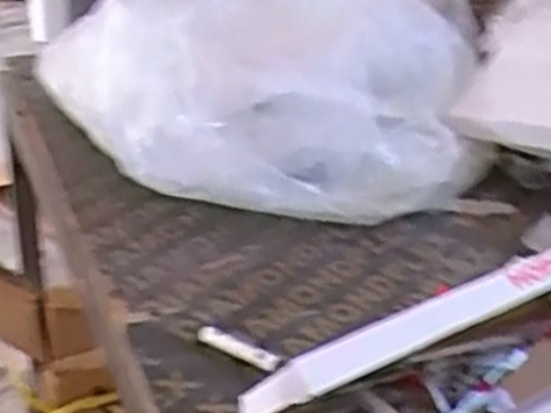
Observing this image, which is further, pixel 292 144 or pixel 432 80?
pixel 432 80

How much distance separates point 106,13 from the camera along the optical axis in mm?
1411

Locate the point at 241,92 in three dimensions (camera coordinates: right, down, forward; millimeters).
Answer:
(-46, -155, 1258)

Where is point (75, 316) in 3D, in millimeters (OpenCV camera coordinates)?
(-372, 204, 1731)

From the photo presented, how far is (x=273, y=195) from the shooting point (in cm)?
123.7

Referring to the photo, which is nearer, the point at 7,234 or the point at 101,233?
the point at 101,233

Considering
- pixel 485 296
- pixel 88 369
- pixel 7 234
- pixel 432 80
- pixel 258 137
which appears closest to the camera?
pixel 485 296

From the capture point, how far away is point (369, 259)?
1135 millimetres

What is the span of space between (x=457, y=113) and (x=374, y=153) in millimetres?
208

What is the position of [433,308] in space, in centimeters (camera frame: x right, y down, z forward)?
(14.2, 9.1, 83.5)

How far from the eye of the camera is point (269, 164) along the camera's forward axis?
1.341 meters

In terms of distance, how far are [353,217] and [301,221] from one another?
69 mm

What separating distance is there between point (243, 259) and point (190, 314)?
5.52 inches

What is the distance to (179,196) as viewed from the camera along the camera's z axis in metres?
1.232

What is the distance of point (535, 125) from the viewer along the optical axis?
4.270 feet

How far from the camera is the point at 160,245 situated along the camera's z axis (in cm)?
115.9

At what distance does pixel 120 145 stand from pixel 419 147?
1.367 feet

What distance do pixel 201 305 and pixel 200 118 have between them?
0.301 metres

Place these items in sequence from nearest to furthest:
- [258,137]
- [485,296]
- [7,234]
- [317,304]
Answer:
1. [485,296]
2. [317,304]
3. [258,137]
4. [7,234]

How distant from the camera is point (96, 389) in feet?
5.291

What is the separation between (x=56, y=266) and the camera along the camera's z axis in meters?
2.715

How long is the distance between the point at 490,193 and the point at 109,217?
520mm
